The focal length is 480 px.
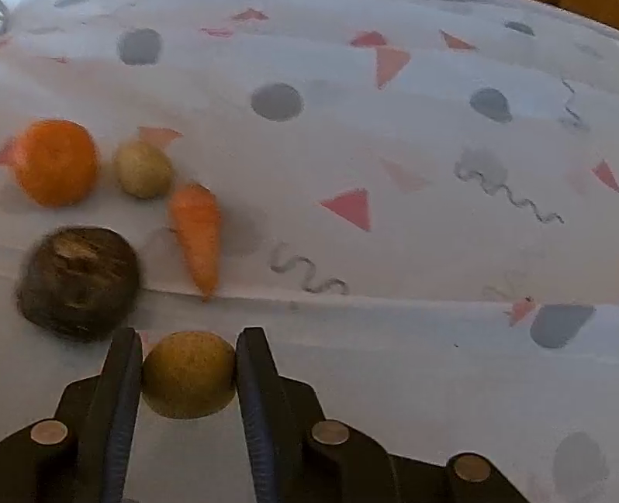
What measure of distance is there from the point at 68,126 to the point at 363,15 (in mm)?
261

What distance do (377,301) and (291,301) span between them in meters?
0.03

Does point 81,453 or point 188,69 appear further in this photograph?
point 188,69

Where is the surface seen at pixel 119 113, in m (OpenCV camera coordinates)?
(-0.104, -0.077, 0.243)

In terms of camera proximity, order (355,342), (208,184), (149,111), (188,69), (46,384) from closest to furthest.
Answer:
(46,384), (355,342), (208,184), (149,111), (188,69)

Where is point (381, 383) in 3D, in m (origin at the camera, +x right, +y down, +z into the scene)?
(0.027, 0.047, 0.168)

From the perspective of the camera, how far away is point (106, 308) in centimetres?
15.3

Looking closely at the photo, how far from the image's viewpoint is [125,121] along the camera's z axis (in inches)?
9.44

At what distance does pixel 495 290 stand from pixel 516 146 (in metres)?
0.11

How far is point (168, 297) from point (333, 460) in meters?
0.12

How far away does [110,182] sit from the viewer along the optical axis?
0.21m

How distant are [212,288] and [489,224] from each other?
14.1 cm

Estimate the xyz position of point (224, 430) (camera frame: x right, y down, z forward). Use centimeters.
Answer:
(-2.6, 6.0, 15.0)

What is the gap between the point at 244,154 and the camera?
0.24 meters

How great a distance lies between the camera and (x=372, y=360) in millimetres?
174

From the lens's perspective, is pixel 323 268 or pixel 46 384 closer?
pixel 46 384

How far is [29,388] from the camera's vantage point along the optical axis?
5.67 inches

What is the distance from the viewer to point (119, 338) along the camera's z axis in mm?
109

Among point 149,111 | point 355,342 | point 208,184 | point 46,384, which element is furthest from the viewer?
point 149,111

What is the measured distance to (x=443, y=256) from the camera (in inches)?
8.39

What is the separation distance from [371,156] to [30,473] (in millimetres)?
220

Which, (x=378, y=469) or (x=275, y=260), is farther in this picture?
(x=275, y=260)

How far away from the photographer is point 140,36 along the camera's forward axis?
10.90 inches
